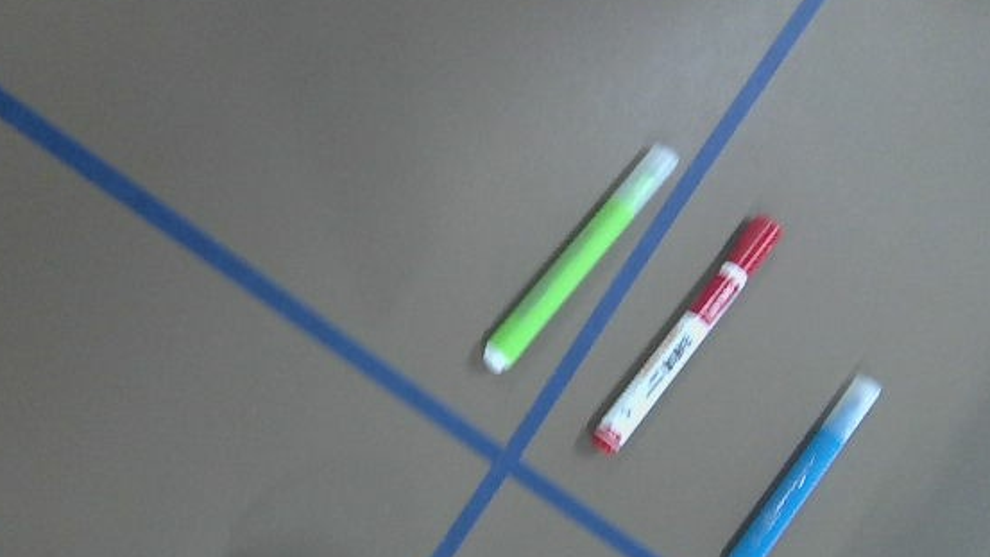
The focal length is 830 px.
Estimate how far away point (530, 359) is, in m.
0.41
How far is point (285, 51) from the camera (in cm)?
35.5
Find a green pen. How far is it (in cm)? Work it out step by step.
Pixel: (512, 337)
Endpoints: (487, 368), (670, 150)
Apparent size = √((670 − 487)² + (368 − 150)²) = 285 px
Actual size ≈ 14.2 cm
Depth = focal length × actual size ÷ apparent size = 830 × 14.2 ÷ 285 = 41.4 cm
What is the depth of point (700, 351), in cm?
44.2
